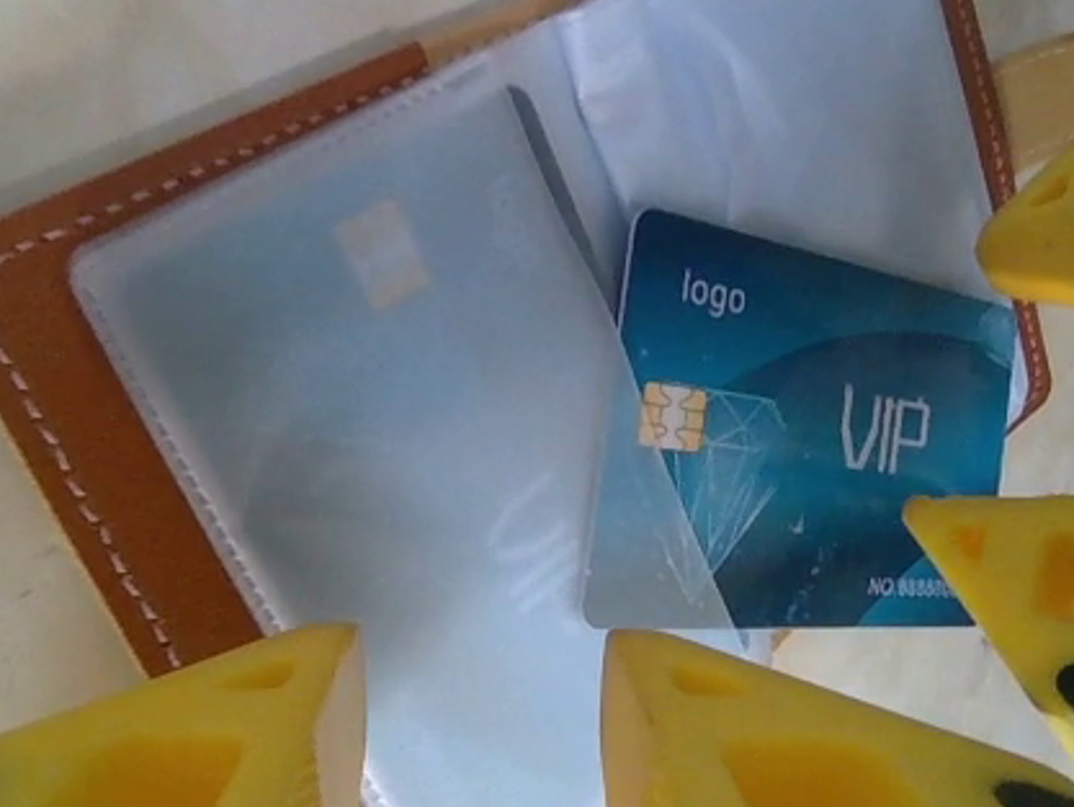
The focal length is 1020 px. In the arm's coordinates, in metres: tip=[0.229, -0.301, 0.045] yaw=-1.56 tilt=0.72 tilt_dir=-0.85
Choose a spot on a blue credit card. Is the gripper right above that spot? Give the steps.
Blue credit card: at (820, 390)
Going straight down, the gripper lands at: (366, 612)
Gap right in the image ≈ 0.072 m
Gap up in the image ≈ 0.022 m
Image right, in the arm's axes = (cos(yaw), sin(yaw)) = (cos(-1.56), sin(-1.56)) = (0.011, -1.000)
Image up, in the arm's axes = (-sin(yaw), cos(yaw)) = (1.000, 0.011)
Move = gap right × image right + gap up × image up = 0.072 × (0.011, -1.000) + 0.022 × (1.000, 0.011) = (0.023, -0.072) m
Target = tip + move = (0.229, -0.301) + (0.023, -0.072) = (0.252, -0.373) m
Distance to move = √(0.023² + (-0.072)²) = 0.076 m
Lined up (within 0.02 m)? 0.076 ≥ 0.02, so no
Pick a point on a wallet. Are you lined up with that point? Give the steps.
Wallet: at (300, 362)
Going straight down, the gripper lands at: (366, 612)
Gap right in the image ≈ -0.008 m
Gap up in the image ≈ 0.028 m
Image right, in the arm's axes = (cos(yaw), sin(yaw)) = (cos(-1.56), sin(-1.56)) = (0.011, -1.000)
Image up, in the arm's axes = (-sin(yaw), cos(yaw)) = (1.000, 0.011)
Move = gap right × image right + gap up × image up = -0.008 × (0.011, -1.000) + 0.028 × (1.000, 0.011) = (0.028, 0.008) m
Target = tip + move = (0.229, -0.301) + (0.028, 0.008) = (0.257, -0.293) m
Distance to move = √(0.028² + 0.008²) = 0.029 m
Lined up (within 0.02 m)? 0.029 ≥ 0.02, so no
